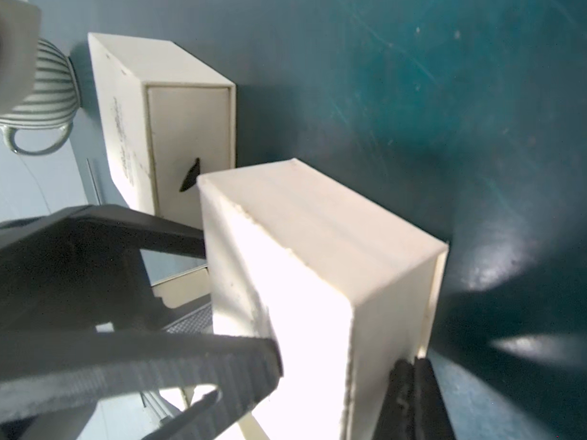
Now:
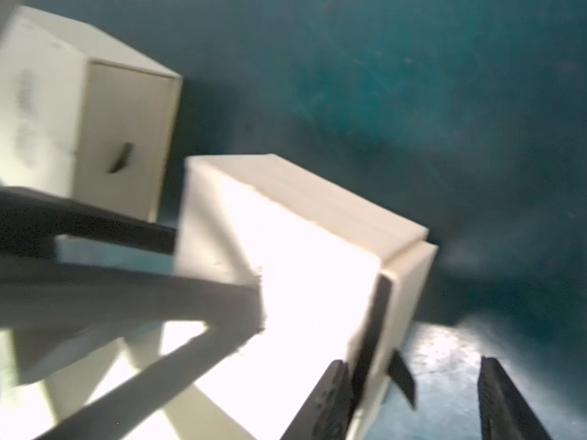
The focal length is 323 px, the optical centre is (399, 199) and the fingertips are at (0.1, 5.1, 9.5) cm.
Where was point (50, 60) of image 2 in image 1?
[123, 88]
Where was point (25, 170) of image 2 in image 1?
[131, 187]
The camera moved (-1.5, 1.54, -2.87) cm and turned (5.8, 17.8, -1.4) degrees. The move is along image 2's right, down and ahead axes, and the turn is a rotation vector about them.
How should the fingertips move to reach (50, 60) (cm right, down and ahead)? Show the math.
In image 1: (123, 88)
Lens distortion: small
Corrected for the turn = (123, 88) rotated by (-5.8, -17.8, 1.4) degrees = (-100, 74)
Shift in x = -100 - 50 = -150 px
Pixels from centre = -100 - 399 = -499 px
Depth = (focal length * move right - pixels from centre * move ahead) / shift = (323 * (-1.5) - (-499) * (-2.87)) / (-150) = (-484.5 - 1432.13) / (-150) = -1916.63 / (-150) = 12.8 cm
Right of the camera ≈ -13.9 cm
Down from the camera ≈ -5.1 cm
Offset = (right, down, depth) - fingertips = (-13.9, -5.1, 12.8) - (0.1, 5.1, 9.5) = (-14.0, -10.2, 3.3) cm
Would closing now pinch that exact spot? no
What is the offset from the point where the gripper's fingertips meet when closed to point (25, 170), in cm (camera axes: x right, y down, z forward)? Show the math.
In image 1: (131, 187)
Lens distortion: small
Corrected for the turn = (131, 187) rotated by (-5.8, -17.8, 1.4) degrees = (-108, 211)
Shift in x = -108 - 25 = -133 px
Pixels from centre = -108 - 399 = -507 px
Depth = (focal length * move right - pixels from centre * move ahead) / shift = (323 * (-1.5) - (-507) * (-2.87)) / (-133) = (-484.5 - 1455.09) / (-133) = -1939.59 / (-133) = 14.6 cm
Right of the camera = (x - centre x) * depth / focal length = (25 - 399) * 14.6 / 323 = -16.9 cm
Down from the camera = (y - centre y) * depth / focal length = (170 - 199) * 14.6 / 323 = -1.3 cm
Offset = (right, down, depth) - fingertips = (-16.9, -1.3, 14.6) - (0.1, 5.1, 9.5) = (-17.0, -6.4, 5.1) cm
Would closing now pinch that exact spot? no
